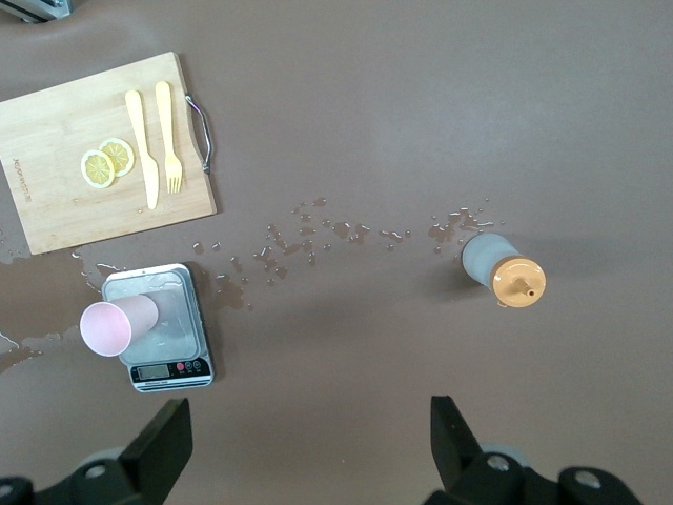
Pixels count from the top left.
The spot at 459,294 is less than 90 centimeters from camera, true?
yes
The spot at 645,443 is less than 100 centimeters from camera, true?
yes
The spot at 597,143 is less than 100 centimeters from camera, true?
yes
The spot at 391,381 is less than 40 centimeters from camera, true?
no
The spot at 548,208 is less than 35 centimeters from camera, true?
no
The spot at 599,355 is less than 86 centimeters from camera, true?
yes
